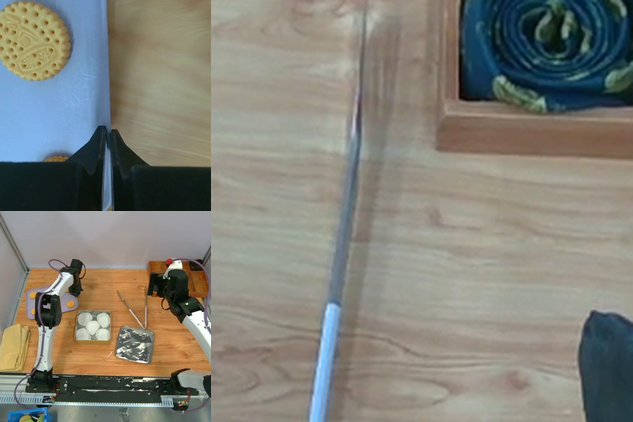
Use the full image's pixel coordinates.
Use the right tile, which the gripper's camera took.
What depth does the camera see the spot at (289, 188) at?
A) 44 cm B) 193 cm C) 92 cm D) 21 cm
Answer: A
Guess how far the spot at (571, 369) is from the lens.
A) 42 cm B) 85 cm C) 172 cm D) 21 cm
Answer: A
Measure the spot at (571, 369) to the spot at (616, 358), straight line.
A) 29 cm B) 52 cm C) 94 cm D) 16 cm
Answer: A
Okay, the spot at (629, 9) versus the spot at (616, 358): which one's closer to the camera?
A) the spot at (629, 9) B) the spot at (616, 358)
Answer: B
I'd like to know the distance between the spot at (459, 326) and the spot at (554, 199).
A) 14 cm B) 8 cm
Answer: B
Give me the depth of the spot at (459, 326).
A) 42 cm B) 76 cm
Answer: A
